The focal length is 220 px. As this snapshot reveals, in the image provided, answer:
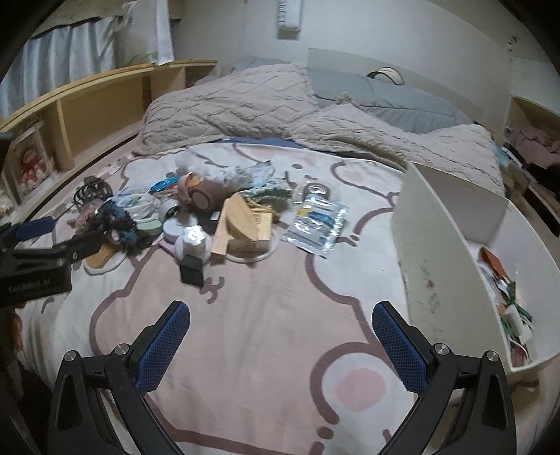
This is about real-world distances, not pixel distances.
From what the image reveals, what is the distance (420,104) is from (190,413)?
1.121 meters

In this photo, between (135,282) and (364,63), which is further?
(364,63)

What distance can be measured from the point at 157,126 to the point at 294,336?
62.9 centimetres

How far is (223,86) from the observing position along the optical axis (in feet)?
2.007

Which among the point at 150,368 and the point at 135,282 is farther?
the point at 135,282

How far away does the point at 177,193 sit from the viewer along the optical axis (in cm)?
28.6

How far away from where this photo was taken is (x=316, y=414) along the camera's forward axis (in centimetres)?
13.6

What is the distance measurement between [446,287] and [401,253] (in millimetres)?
124

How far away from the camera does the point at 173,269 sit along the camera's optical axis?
0.797 ft

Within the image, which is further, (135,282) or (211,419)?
(135,282)

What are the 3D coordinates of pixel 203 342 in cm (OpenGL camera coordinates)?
(-7.4, -9.5, -18.0)

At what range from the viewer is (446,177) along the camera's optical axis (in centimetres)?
26.3

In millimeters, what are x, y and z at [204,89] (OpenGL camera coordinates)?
(-275, 543, -596)

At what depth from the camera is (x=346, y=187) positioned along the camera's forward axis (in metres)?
0.404

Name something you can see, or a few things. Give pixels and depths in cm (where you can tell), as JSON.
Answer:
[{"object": "black cube", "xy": [191, 270], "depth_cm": 22.3}, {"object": "clear packet", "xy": [317, 224]}, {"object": "white box", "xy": [448, 224], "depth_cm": 15.8}]

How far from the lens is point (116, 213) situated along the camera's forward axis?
0.238 metres

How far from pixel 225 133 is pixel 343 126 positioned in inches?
13.83

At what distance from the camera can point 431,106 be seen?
63.3 cm
